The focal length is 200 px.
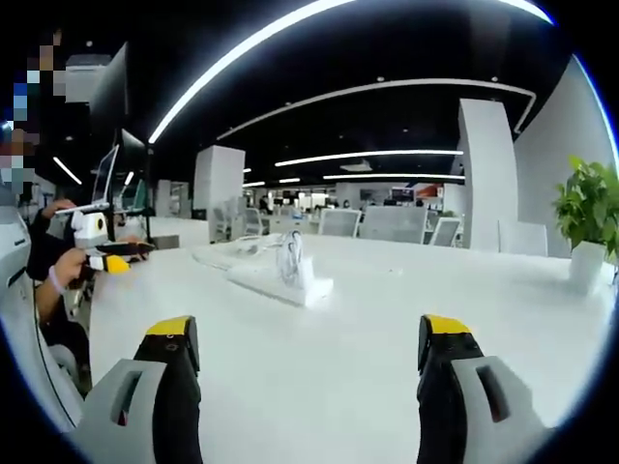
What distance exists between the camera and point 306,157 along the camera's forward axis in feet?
15.73

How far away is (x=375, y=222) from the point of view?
50.81 inches

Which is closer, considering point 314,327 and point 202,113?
point 314,327

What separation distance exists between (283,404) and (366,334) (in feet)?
0.46

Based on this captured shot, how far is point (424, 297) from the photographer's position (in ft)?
1.06

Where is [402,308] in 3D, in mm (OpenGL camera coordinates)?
(151, -124, -287)

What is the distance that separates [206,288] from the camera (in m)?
0.35

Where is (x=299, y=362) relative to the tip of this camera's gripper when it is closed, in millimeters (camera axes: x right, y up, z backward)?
(-20, -77, -48)

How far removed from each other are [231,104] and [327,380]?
382.0 cm

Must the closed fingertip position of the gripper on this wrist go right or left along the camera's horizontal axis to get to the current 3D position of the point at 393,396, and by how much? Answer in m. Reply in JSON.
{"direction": "right", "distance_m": 0.060}

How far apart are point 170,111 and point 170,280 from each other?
357.5 cm

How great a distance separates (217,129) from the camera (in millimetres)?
3727

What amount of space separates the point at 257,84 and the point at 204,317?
3.15m

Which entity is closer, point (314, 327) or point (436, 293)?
point (314, 327)

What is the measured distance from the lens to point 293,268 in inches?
10.38

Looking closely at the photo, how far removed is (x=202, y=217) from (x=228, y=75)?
3.38 meters

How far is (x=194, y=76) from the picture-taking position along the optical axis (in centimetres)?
190.0

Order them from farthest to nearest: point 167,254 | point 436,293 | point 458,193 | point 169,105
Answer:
point 458,193, point 169,105, point 167,254, point 436,293

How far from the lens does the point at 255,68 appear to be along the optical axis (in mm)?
1976

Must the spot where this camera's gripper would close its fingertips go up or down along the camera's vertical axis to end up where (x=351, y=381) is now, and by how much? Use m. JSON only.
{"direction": "down", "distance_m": 0.081}

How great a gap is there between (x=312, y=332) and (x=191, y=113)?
4.24 metres

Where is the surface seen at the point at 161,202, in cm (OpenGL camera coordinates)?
(-404.4, 79.6, -452.8)

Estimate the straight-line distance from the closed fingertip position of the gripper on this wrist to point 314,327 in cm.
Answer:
13.9

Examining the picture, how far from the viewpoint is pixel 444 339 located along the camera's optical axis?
72 millimetres

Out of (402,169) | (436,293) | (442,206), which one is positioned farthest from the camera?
(402,169)

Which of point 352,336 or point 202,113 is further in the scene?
point 202,113

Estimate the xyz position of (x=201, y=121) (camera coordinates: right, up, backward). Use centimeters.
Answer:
(-217.7, 224.9, -332.6)
